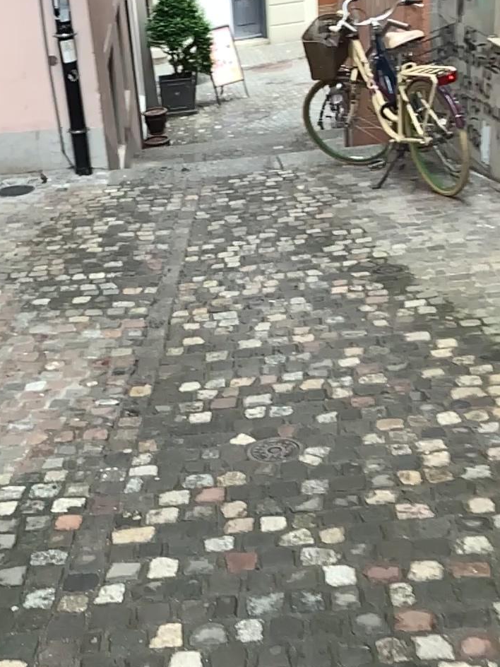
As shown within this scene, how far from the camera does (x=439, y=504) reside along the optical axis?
3253 millimetres

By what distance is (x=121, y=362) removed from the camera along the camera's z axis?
458 cm

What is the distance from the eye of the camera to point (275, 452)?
368cm

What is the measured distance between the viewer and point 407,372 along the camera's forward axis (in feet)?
13.8

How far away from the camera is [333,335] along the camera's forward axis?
463cm

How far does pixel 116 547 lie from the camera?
3.18 m

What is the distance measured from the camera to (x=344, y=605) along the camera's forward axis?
2.82 metres

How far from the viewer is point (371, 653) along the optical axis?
2636 mm

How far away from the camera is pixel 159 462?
3.69 m
